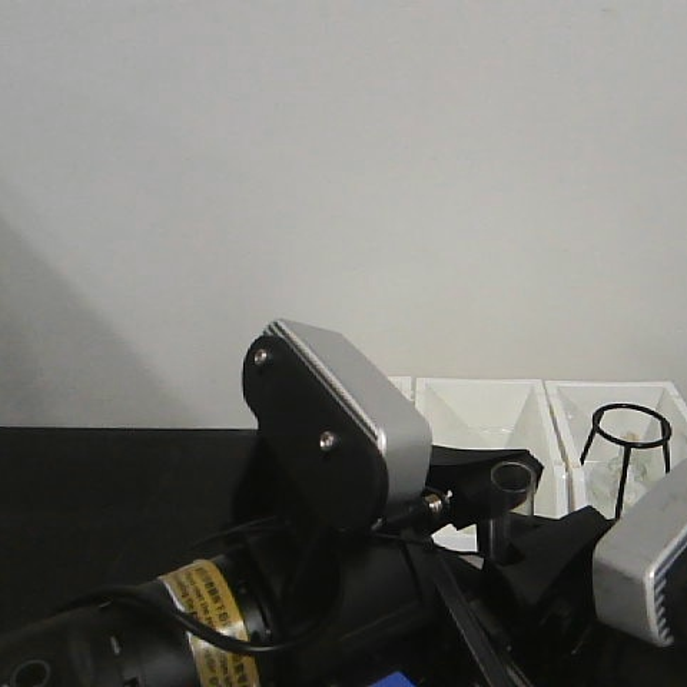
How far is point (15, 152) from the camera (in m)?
0.81
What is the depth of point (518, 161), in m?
0.81
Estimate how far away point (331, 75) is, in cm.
78.0
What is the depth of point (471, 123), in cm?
79.7
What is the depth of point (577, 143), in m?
0.81
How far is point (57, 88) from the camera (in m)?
0.79
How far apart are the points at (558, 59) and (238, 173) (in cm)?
38.6
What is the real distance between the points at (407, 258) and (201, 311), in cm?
27.3
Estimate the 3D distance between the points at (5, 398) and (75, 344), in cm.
13.1
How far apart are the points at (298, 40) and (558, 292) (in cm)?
41.8
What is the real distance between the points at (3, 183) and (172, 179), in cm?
19.6
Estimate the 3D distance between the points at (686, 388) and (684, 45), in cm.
42.5
